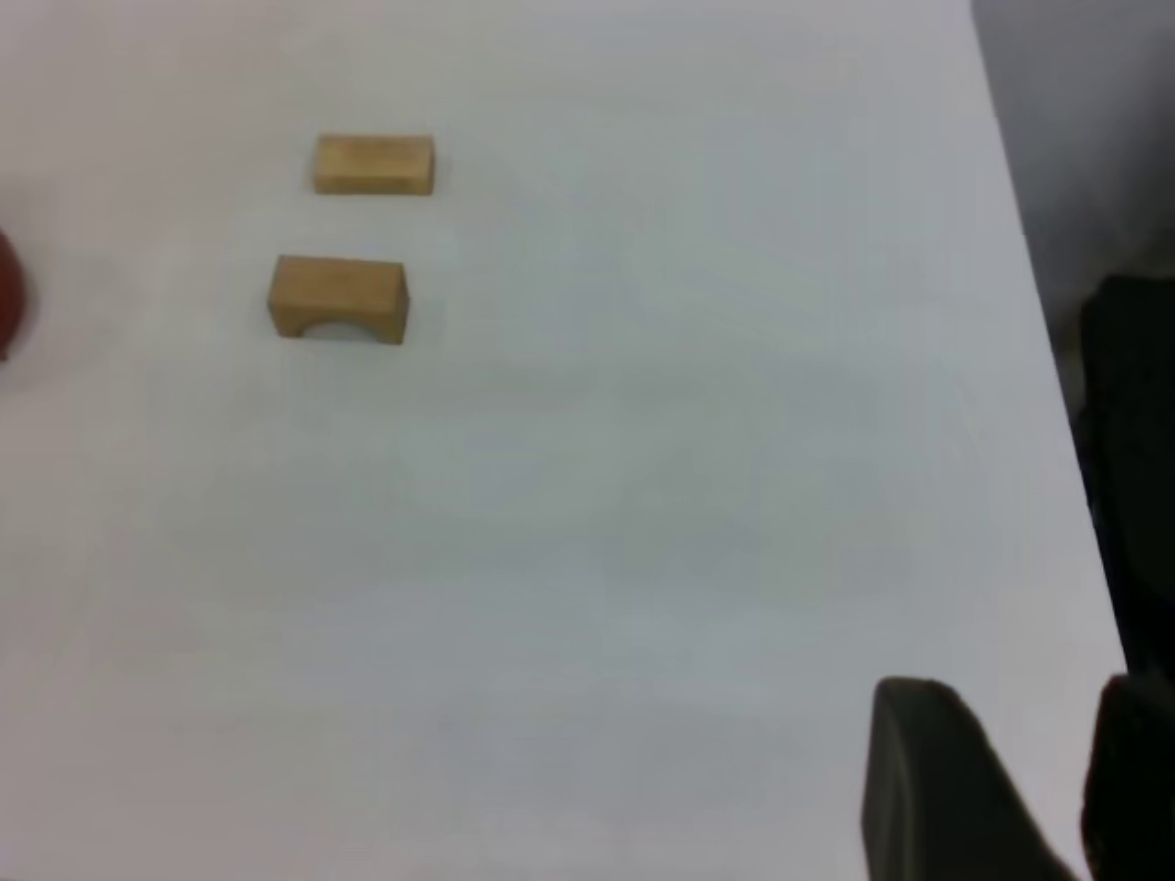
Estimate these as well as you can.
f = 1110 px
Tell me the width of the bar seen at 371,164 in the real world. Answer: About 1.3 inches across.
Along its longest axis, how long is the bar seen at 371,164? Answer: Approximately 2.5 inches.
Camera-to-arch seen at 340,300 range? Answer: Estimated at 21.2 inches.
